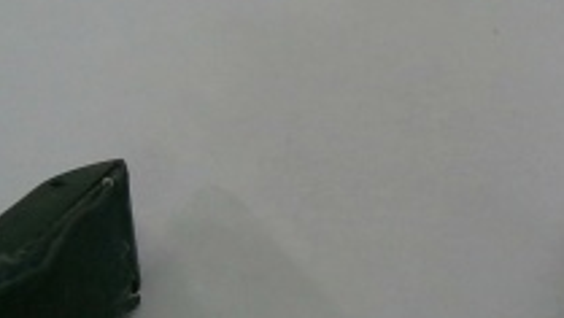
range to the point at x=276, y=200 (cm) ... 11
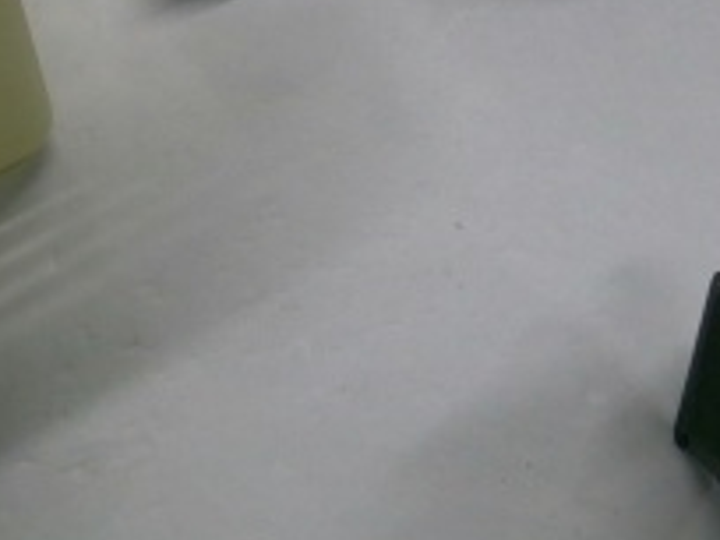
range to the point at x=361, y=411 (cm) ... 10
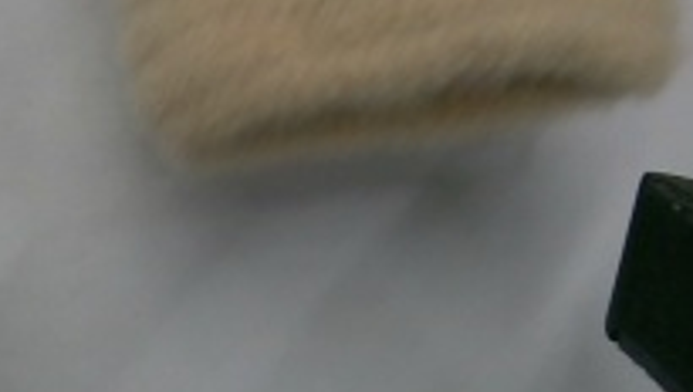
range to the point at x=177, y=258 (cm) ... 12
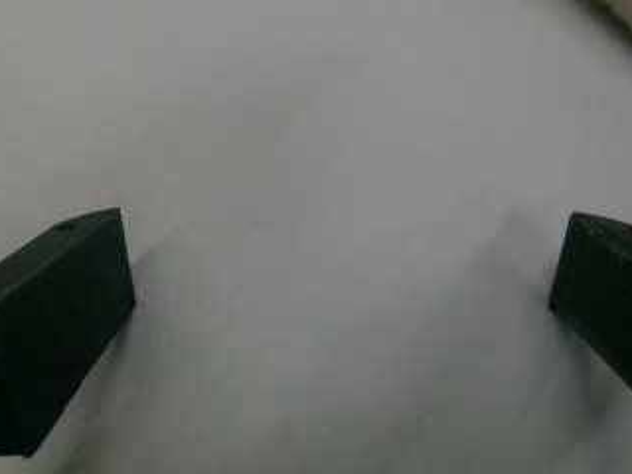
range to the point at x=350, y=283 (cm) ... 10
